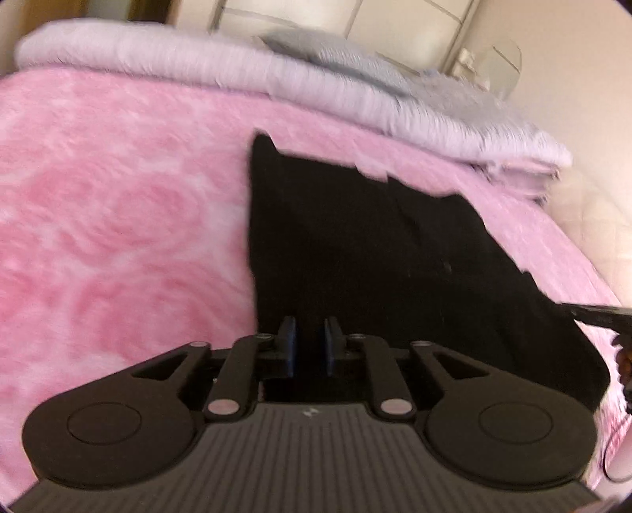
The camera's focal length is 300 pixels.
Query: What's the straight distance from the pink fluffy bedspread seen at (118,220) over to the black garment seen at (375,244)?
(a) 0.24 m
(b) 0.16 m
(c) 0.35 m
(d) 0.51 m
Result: (a) 0.24 m
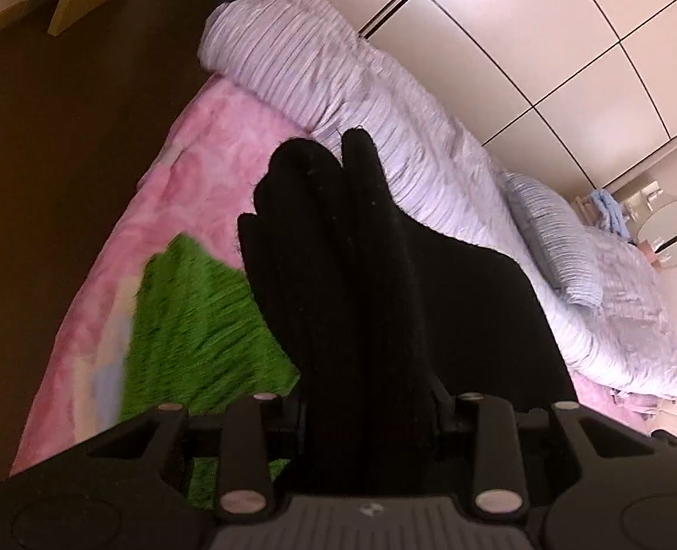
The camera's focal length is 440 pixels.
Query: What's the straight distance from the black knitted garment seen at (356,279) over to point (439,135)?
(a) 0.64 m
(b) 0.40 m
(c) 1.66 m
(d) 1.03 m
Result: (d) 1.03 m
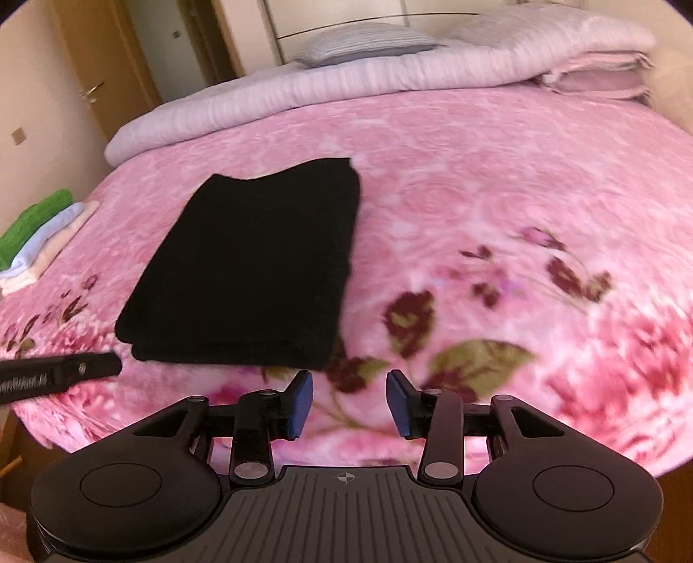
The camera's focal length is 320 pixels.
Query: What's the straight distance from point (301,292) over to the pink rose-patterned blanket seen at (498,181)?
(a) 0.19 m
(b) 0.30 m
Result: (b) 0.30 m
